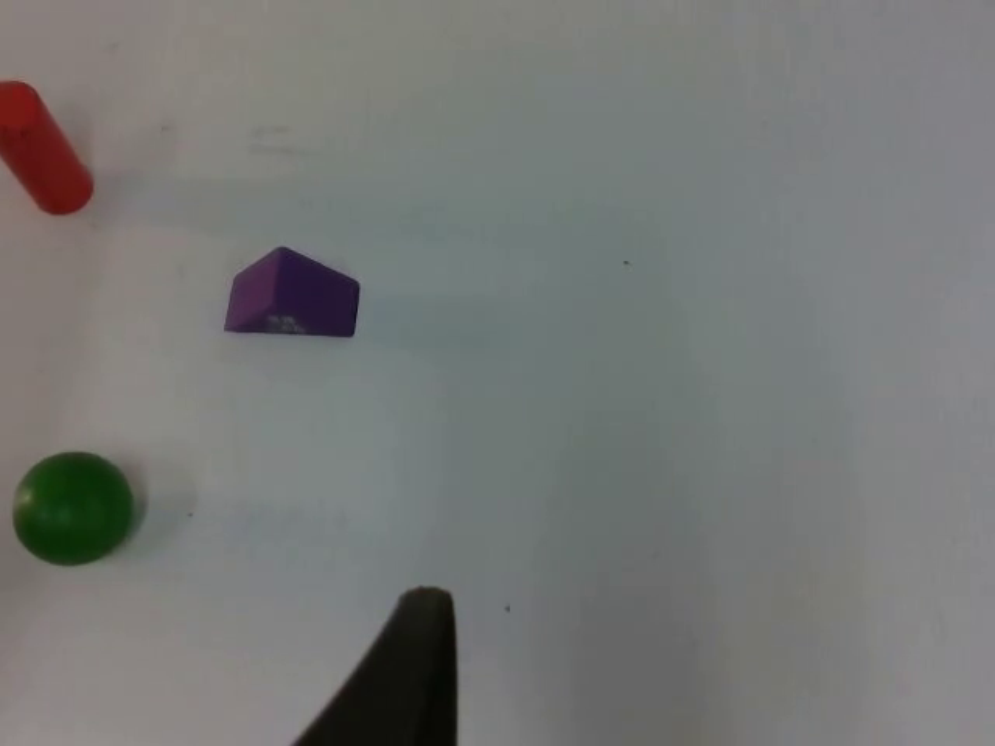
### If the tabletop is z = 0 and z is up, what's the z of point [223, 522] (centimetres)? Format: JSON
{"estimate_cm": 0.0}

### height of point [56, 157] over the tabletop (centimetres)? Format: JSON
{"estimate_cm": 3.4}

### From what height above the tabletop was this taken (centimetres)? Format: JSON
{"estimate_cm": 38.2}

